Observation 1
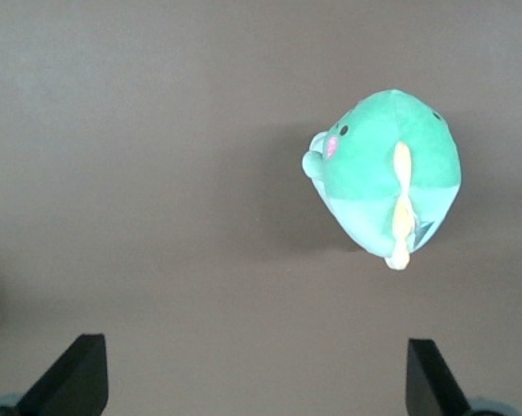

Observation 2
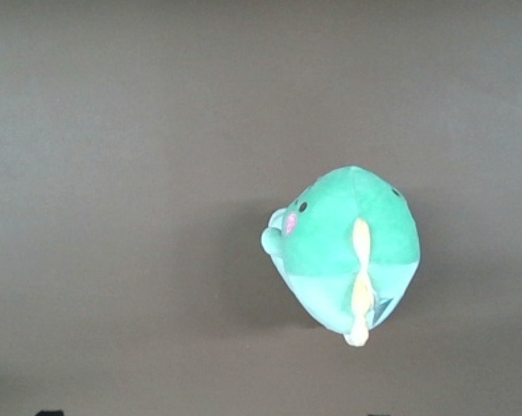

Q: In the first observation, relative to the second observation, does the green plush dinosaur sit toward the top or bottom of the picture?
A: top
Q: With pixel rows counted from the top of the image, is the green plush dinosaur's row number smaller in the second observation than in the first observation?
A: no
